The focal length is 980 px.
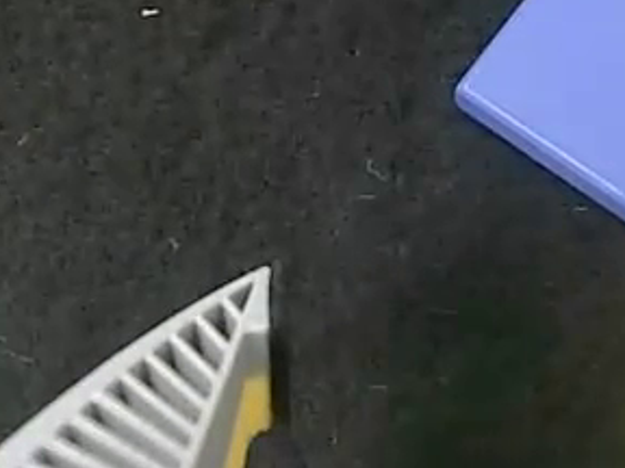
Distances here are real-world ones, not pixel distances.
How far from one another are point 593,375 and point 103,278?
0.253 feet

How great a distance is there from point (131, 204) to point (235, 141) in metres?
0.020

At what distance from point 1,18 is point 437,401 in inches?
3.93

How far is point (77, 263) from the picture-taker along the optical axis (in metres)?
0.162

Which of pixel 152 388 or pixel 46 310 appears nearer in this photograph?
pixel 152 388

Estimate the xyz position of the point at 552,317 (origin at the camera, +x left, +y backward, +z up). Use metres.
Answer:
(-0.036, -0.147, -0.012)

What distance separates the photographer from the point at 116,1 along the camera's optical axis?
0.170m

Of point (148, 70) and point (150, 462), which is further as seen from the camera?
point (148, 70)

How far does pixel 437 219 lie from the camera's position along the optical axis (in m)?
0.153

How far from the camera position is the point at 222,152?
0.161 m

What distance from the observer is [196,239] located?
0.522 feet

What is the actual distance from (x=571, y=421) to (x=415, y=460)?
23mm

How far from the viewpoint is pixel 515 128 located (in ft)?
0.491

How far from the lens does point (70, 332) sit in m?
0.159

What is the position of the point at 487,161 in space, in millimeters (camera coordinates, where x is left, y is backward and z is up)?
(-27, -153, 11)

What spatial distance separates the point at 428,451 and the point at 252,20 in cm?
7.5

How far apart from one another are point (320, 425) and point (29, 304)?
2.01 inches

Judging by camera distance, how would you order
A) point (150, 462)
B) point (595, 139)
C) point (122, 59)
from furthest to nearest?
1. point (122, 59)
2. point (595, 139)
3. point (150, 462)

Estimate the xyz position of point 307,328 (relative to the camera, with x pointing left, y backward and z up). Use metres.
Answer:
(0.001, -0.153, -0.014)

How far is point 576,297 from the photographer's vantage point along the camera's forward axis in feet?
0.483

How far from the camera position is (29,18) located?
6.78 inches

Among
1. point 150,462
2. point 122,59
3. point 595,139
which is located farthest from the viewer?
point 122,59
